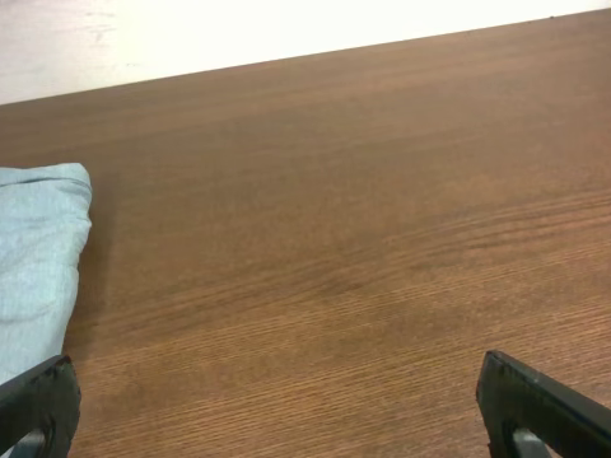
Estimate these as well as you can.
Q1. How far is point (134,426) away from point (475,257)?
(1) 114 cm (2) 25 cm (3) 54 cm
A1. 2

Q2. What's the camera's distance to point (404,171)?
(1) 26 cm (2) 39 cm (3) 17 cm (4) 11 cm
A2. 2

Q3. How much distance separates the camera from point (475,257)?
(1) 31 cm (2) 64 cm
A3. 1

